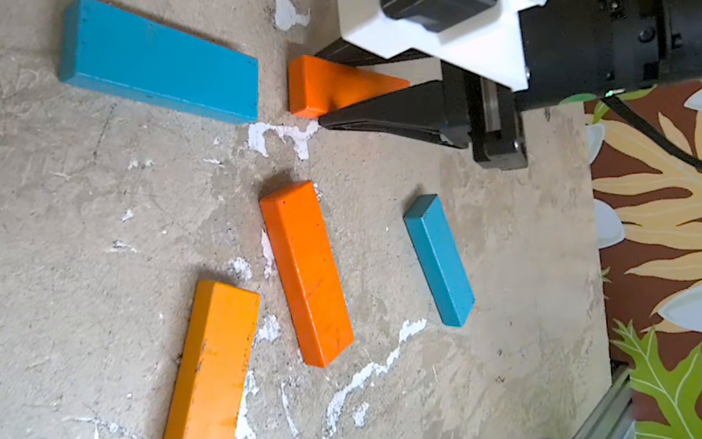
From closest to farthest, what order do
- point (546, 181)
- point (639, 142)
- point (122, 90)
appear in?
point (122, 90) < point (546, 181) < point (639, 142)

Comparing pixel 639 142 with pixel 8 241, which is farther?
pixel 639 142

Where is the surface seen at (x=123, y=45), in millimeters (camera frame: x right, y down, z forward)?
(-89, -64, 190)

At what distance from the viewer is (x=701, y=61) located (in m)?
0.223

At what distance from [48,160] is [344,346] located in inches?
6.97

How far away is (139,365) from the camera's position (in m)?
0.210

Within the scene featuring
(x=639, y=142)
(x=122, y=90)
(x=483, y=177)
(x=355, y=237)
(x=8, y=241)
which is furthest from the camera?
(x=639, y=142)

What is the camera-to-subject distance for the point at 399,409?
1.170 feet

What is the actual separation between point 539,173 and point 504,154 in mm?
370

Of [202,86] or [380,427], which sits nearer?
[202,86]

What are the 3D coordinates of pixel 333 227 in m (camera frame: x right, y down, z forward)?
(-0.012, 0.003, 0.310)

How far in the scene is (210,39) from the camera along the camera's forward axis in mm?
242

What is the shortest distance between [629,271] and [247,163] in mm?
697

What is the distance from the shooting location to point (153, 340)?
215 millimetres

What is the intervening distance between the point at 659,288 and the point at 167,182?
0.749m

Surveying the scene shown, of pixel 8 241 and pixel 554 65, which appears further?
pixel 554 65

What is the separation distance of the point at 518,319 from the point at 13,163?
1.482ft

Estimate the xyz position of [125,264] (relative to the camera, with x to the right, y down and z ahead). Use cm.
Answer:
(-9.4, 1.7, 20.6)

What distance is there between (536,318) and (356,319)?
29.5cm

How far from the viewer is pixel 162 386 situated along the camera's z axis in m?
0.218

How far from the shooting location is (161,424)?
0.714ft

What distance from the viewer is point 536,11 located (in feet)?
0.751

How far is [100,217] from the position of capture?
0.647 feet
